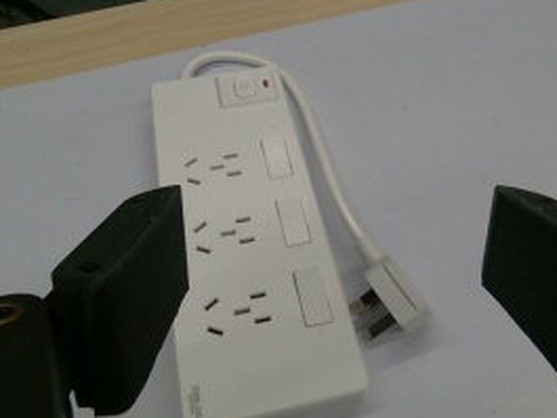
Let me know whether the plug near (x=387, y=301) is farther from the camera than 15 centimetres. Write 1 for yes and 0 for no.
1

Let me know whether the point at (x=74, y=221) is farther from the camera than 70 centimetres. Write 1 for yes and 0 for no.
0

Let me know whether the point at (x=106, y=307) is farther from the camera than 3.2 centimetres. Write 1 for yes and 0 for no.
1

